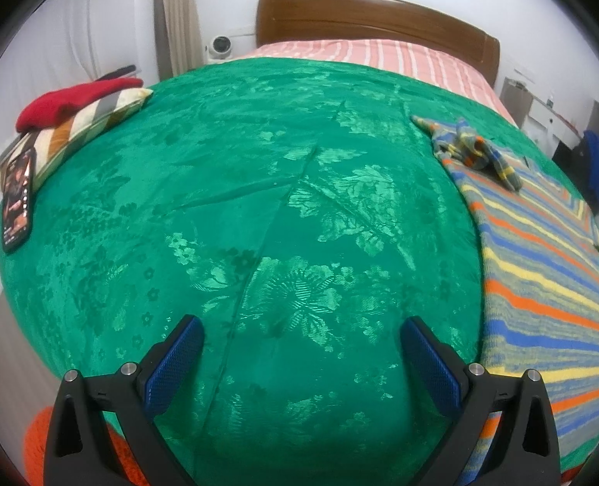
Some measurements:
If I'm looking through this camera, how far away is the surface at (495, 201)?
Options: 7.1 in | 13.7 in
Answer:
7.1 in
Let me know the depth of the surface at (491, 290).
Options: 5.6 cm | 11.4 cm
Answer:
11.4 cm
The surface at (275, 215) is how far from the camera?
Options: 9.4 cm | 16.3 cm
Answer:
16.3 cm
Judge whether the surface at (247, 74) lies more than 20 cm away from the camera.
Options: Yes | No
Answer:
Yes
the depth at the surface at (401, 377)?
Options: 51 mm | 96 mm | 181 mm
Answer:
96 mm
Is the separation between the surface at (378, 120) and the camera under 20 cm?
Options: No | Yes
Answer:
No
